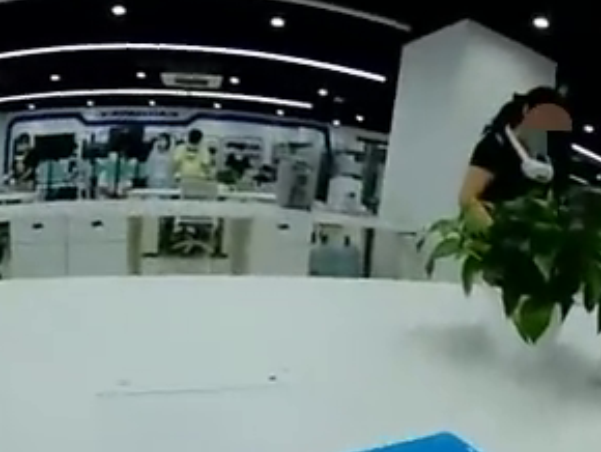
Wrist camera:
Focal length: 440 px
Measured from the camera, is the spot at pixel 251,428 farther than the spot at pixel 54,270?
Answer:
No.
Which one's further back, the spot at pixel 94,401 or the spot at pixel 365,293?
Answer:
spot at pixel 365,293
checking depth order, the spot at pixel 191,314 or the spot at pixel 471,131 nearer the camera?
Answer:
spot at pixel 191,314
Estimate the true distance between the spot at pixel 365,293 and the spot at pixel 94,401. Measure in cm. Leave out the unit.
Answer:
71.6
